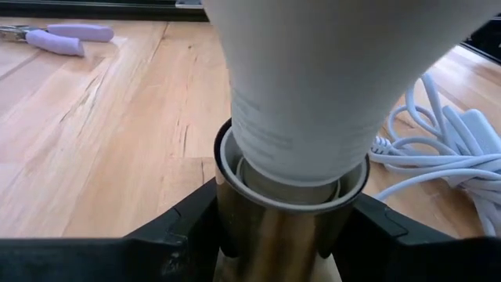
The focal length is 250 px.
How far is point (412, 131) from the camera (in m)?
0.208
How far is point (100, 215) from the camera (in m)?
0.135
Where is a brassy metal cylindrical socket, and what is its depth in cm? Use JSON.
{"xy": [282, 219], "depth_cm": 6.5}
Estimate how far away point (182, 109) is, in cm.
21.6
